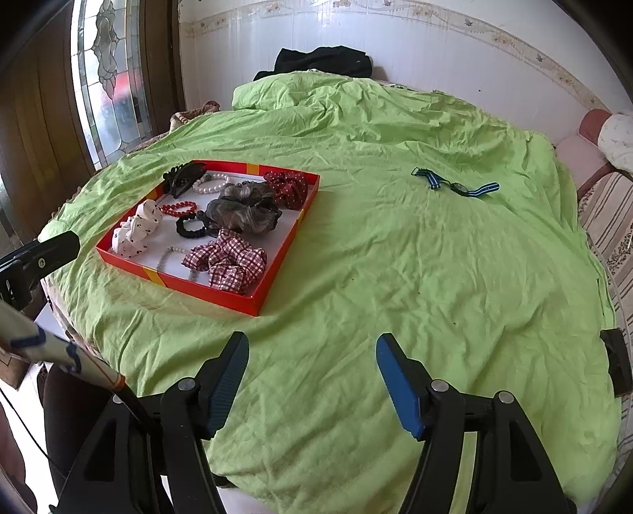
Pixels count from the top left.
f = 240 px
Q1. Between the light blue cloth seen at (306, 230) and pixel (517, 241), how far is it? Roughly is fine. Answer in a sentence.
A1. There isn't a light blue cloth in this view.

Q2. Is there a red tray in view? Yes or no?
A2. yes

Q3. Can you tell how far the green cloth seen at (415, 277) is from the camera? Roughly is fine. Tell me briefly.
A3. Close to 11 inches.

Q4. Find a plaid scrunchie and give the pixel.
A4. (230, 259)

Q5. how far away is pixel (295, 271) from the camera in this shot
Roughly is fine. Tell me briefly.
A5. Somewhere near 11 inches.

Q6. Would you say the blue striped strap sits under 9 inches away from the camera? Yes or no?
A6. no

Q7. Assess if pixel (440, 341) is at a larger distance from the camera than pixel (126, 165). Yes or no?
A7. no

